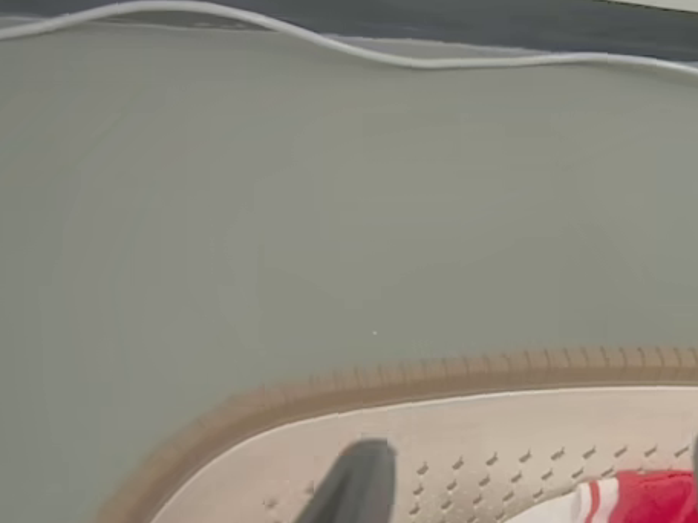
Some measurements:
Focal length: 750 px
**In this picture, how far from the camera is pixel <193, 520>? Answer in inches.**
9 in

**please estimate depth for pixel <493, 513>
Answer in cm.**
29 cm

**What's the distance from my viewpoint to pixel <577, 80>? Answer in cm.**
58 cm

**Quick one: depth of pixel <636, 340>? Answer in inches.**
16 in

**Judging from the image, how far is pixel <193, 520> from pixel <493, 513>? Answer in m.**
0.13 m

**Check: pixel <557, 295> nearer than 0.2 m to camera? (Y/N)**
N

